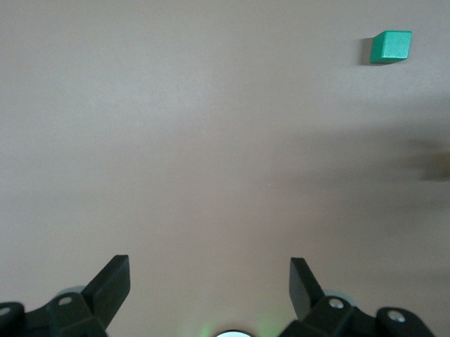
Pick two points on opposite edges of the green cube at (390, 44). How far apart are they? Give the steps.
Physical size ≈ 5.8 cm
Edge pixels: (390, 63), (391, 31)
Size in the image = √((391 - 390)² + (63 - 31)²) = 32 px
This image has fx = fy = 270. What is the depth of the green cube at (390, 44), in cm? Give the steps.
Depth = focal length × physical size / size in the image = 270 × 5.8 / 32 = 48.9 cm
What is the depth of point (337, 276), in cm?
66.9
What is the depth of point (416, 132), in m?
0.59
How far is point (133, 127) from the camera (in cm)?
61.8
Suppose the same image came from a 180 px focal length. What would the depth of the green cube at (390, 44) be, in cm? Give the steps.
Depth = focal length × physical size / size in the image = 180 × 5.8 / 32 = 32.6 cm
